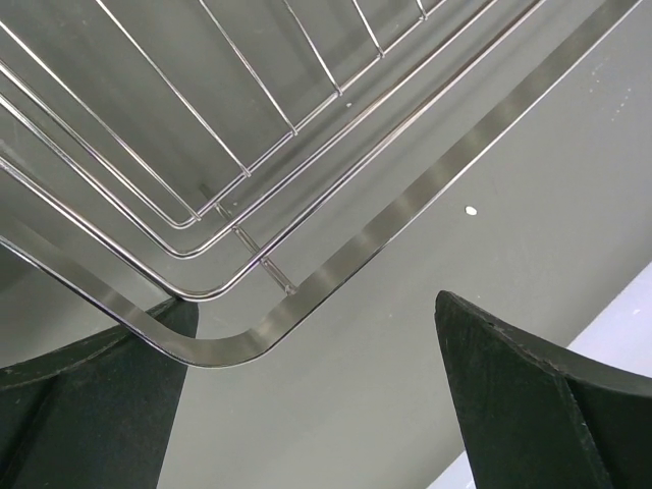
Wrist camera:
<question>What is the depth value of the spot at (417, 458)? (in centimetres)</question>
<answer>It's roughly 36 cm from the lens.</answer>
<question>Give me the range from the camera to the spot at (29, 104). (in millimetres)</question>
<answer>163 mm or so.</answer>
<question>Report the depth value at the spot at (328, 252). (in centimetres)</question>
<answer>About 25 cm.</answer>
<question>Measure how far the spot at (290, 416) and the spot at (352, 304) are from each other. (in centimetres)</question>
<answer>Close to 9 cm.</answer>
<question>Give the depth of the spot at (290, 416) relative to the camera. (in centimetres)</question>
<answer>I'd say 28 cm.</answer>
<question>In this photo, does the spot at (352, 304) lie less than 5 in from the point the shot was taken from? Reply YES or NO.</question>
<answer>NO</answer>
